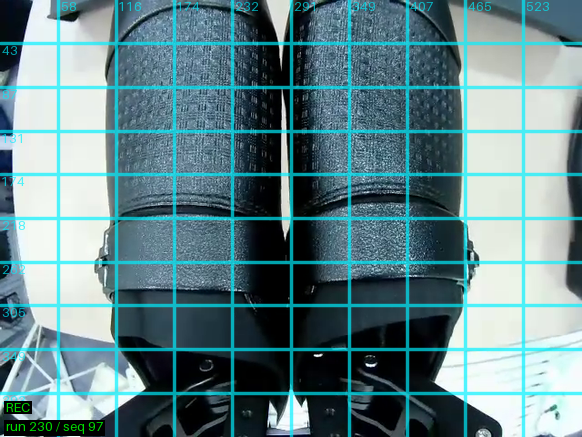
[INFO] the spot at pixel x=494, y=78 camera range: 28.7 cm
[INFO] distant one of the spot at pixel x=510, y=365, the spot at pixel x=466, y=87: The spot at pixel x=510, y=365
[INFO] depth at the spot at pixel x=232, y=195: 10.1 cm
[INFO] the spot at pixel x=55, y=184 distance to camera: 31.1 cm
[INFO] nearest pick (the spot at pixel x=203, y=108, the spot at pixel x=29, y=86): The spot at pixel x=203, y=108
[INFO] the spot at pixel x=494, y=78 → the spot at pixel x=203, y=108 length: 33.6 cm
